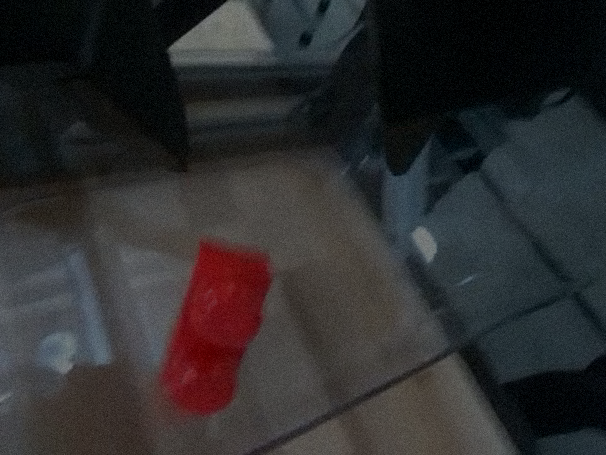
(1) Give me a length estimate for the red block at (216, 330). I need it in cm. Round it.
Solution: 7
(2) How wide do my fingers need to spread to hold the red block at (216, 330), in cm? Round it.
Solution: 3
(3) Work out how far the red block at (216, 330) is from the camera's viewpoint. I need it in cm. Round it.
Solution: 17
